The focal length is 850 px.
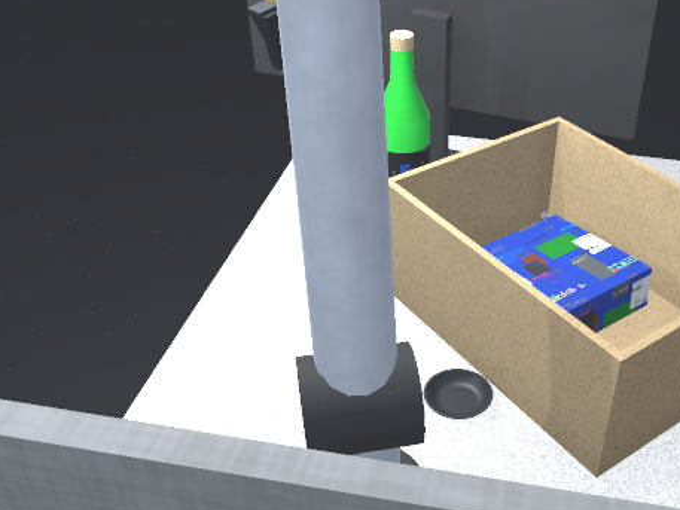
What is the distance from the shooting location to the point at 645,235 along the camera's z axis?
3.587ft

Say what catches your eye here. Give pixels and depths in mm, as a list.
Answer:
- bowl (459,393): 984 mm

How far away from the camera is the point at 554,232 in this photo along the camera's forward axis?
1131 mm

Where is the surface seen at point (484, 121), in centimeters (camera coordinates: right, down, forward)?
(49.4, -45.9, 289.0)

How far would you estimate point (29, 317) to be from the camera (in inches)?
85.07

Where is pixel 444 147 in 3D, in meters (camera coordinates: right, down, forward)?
(0.161, -0.166, 1.310)

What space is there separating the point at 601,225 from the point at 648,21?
0.915 feet

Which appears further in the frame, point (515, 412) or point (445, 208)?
point (445, 208)

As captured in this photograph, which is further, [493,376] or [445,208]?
[445,208]

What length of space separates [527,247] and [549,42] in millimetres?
295

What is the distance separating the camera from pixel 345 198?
64.9cm

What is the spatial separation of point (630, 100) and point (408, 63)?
322mm

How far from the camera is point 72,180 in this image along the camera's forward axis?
8.771 ft

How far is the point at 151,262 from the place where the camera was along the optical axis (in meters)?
2.319

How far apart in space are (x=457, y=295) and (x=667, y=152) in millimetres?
1954

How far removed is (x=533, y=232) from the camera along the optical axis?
3.728 ft

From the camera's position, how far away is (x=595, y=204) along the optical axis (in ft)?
3.795
